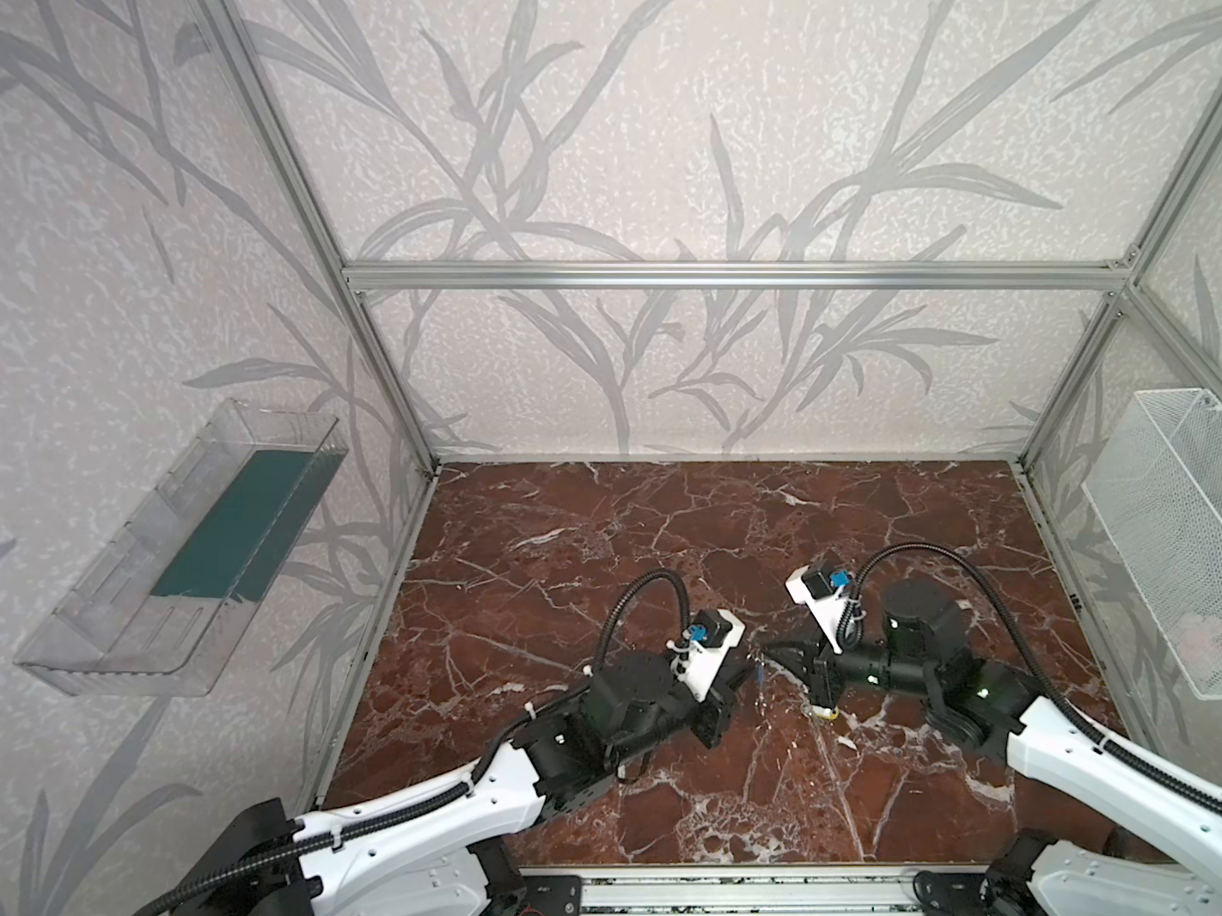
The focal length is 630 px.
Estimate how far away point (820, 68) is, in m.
0.780
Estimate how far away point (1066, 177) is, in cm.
88.1
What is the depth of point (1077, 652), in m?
0.980
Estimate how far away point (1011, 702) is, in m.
0.559
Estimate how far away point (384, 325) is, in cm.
103.6
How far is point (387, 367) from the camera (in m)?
1.071
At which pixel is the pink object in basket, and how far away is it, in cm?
(1196, 635), 75.8 cm
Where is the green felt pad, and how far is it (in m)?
(256, 522), 0.654 m
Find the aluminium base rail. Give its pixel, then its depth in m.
(851, 907), 0.770 m
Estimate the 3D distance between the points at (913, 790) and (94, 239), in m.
1.093
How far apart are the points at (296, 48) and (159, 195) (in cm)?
25.0
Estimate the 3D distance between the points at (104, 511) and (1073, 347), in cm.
134.3
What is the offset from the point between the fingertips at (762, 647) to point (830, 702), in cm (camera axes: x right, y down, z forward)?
6.3, 4.0, -8.3
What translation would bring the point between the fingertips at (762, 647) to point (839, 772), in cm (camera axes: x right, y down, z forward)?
11.7, 19.7, 12.3
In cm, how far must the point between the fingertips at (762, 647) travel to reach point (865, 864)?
31.8
